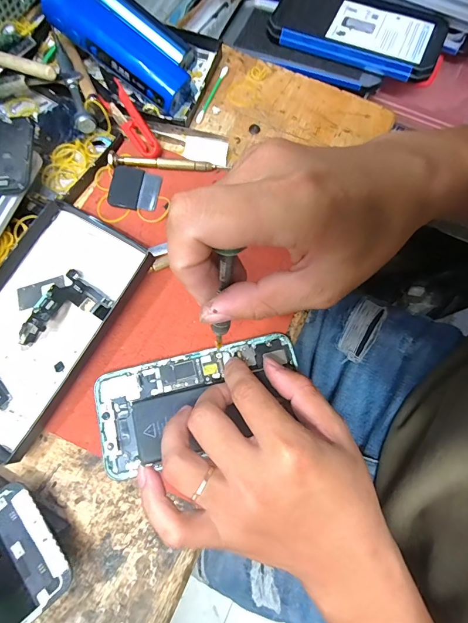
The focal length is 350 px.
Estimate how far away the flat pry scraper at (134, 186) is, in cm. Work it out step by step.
Edge pixels: (110, 183), (159, 194)
Actual span across the view ≈ 4.4 cm
Apparent span = √((159 − 110)² + (194 − 183)²) = 50 px
Distance from the camera = focal length × actual span ÷ apparent span = 350 × 4.4 ÷ 50 = 30.8 cm
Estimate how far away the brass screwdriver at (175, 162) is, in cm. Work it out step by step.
Edge pixels: (107, 159), (228, 168)
Actual span across the view ≈ 10.7 cm
Apparent span = √((228 − 107)² + (168 − 159)²) = 121 px
Distance from the camera = focal length × actual span ÷ apparent span = 350 × 10.7 ÷ 121 = 31.0 cm
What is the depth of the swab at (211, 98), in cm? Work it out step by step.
Edge pixels: (227, 65), (196, 123)
Actual span across the view ≈ 6.5 cm
Apparent span = √((227 − 196)² + (123 − 65)²) = 66 px
Distance from the camera = focal length × actual span ÷ apparent span = 350 × 6.5 ÷ 66 = 34.5 cm
